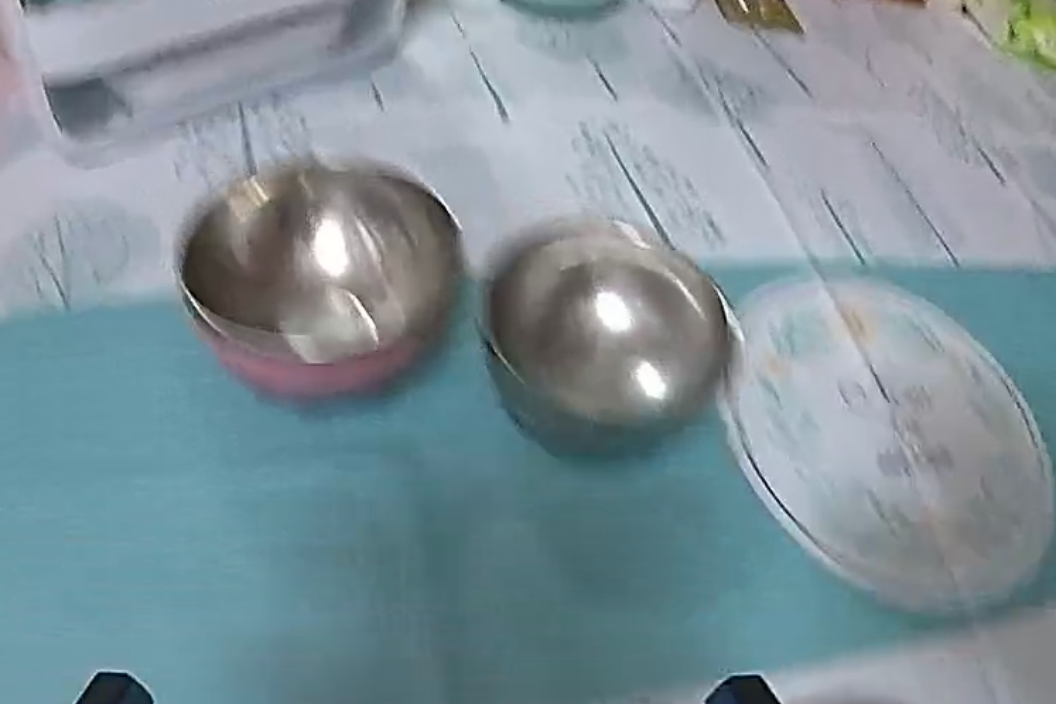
right or left: to end up in the horizontal centre of the frame, which way does the steel bowl near [318, 272] move? Answer: right
Does the steel bowl near [318, 272] exceed the width that fits between gripper fingers opened to 20 centimeters? Answer: nope
